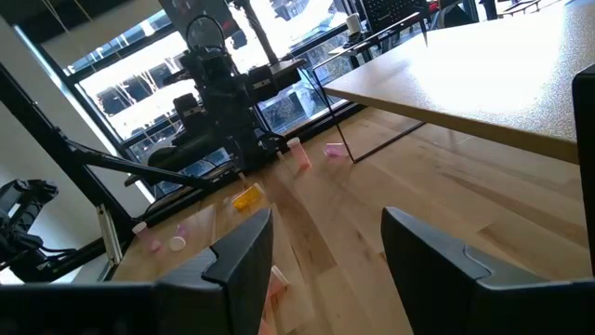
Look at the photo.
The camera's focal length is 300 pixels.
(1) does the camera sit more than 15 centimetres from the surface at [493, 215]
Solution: yes
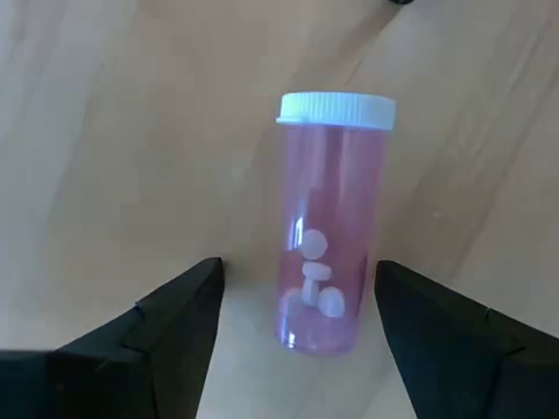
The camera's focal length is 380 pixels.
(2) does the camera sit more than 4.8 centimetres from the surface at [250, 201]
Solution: yes
